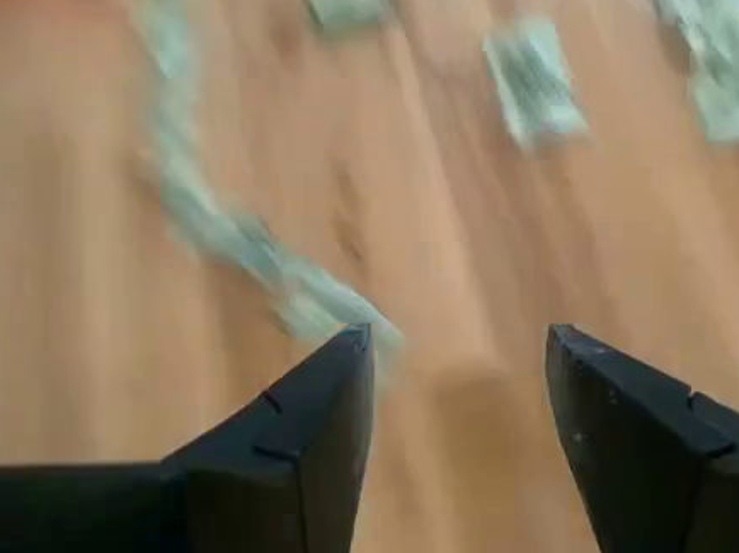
Give me the range from the camera to the green packet at pixel (528, 67). Use cm.
Answer:
25.1 centimeters
Before the grasp: does the green packet at pixel (528, 67) fit within a 7 centimeters grip aperture?
Answer:
yes
